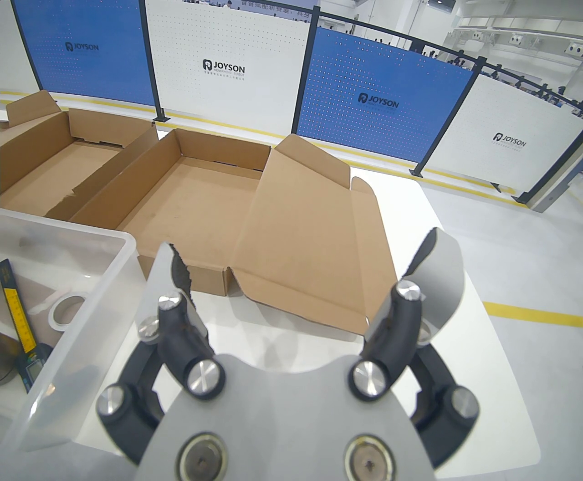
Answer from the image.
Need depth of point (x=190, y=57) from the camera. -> 1963 millimetres
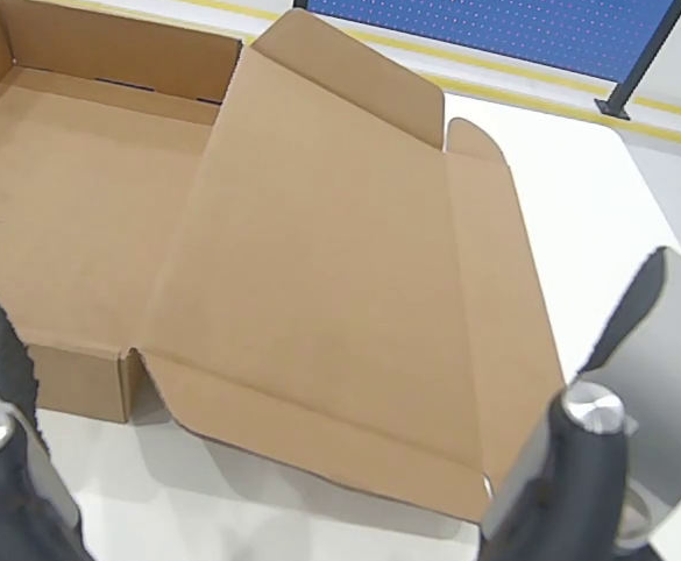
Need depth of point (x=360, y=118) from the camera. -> 475 millimetres
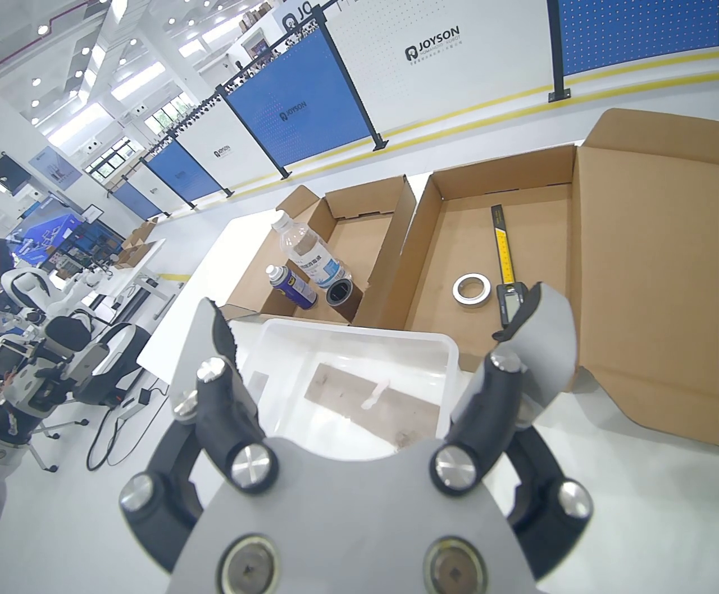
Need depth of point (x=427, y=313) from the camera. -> 397 millimetres
